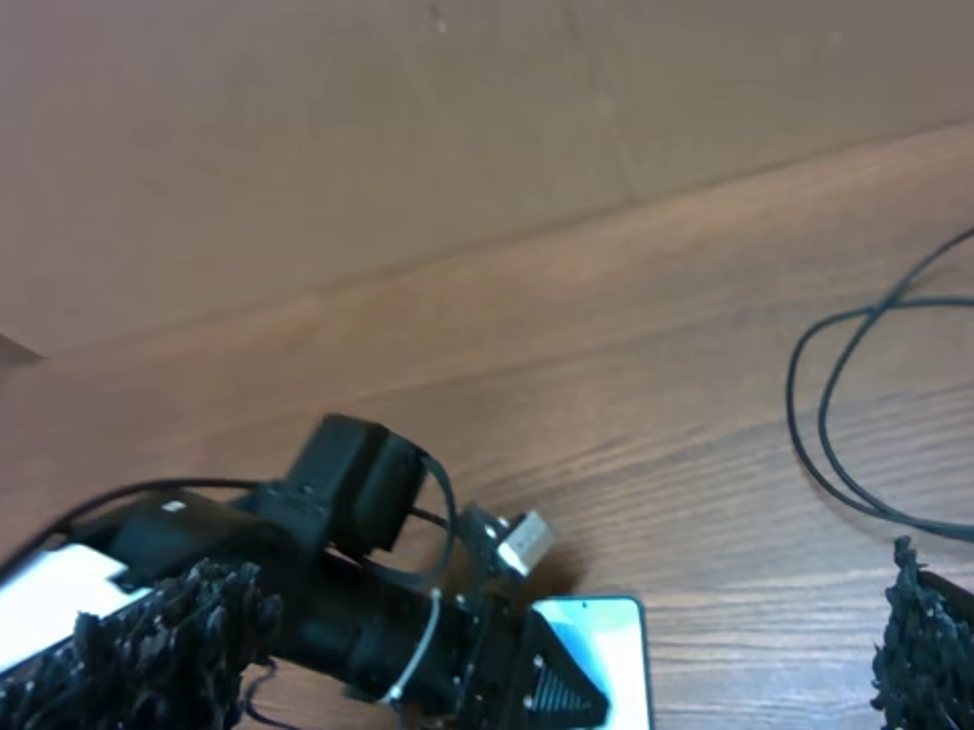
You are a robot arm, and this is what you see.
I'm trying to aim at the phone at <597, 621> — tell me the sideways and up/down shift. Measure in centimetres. 1.2 to the right, then 26.9 down
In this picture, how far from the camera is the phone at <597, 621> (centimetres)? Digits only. 43.9
